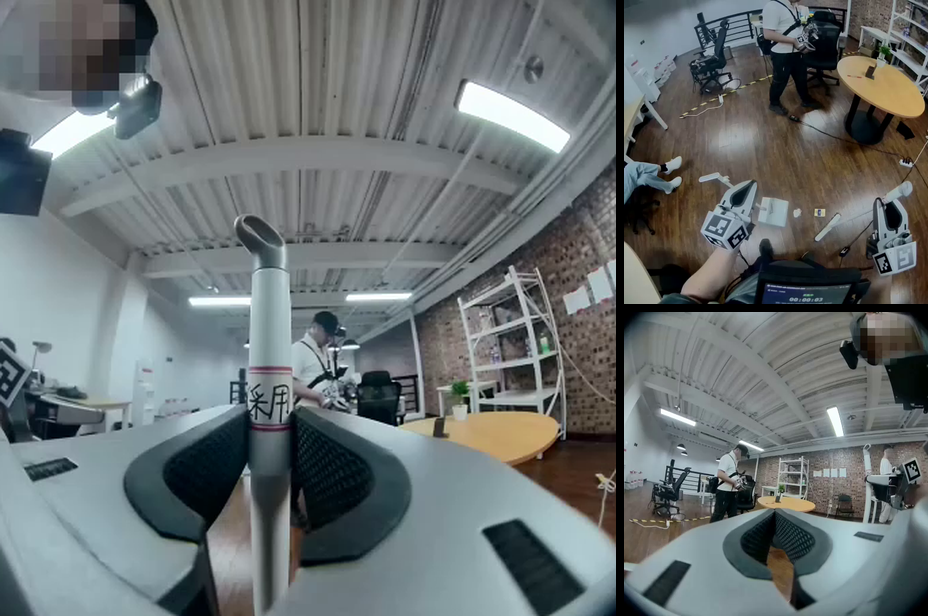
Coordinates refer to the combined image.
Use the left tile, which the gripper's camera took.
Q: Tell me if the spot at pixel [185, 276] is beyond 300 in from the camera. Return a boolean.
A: false
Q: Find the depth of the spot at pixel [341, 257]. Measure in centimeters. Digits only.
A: 335.6
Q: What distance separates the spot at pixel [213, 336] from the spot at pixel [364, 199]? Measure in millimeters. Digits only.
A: 5755
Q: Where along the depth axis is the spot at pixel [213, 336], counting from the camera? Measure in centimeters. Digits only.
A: 613.4
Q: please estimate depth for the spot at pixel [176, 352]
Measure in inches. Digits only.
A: 177.7
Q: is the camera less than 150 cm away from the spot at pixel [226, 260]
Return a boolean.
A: false
